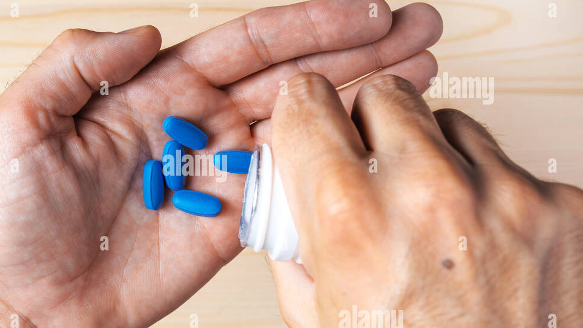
The Euclidean distance from the white pill bottle located at (267,211) to the blue oval pill located at (173,164) measures 3.1 inches.
Relative to the camera, the blue oval pill located at (173,164) sits at a depth of 12.3 inches.
The white pill bottle located at (267,211) appears at a camera distance of 9.6 inches.
Between the spot at pixel (481,159) and the spot at pixel (465,285), the distance is 1.5 inches.
As for the spot at pixel (18,53) and the spot at pixel (481,159), the farther away is the spot at pixel (18,53).
Looking at the spot at pixel (465,285) and the spot at pixel (102,274), what sits nearer the lens is the spot at pixel (465,285).
